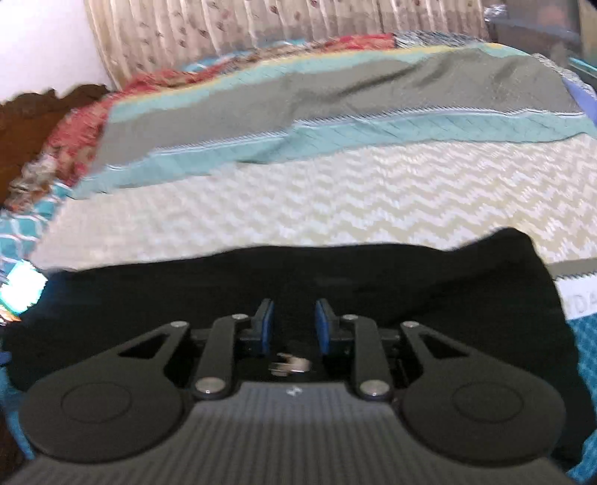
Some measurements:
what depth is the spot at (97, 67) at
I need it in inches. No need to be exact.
39 in.
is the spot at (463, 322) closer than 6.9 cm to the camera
No.
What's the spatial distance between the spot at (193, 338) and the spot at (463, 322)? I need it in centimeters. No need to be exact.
16 cm.
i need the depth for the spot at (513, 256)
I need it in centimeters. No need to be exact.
17 cm.
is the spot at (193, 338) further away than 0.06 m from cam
Yes.
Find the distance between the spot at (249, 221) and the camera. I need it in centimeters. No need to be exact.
34 cm.
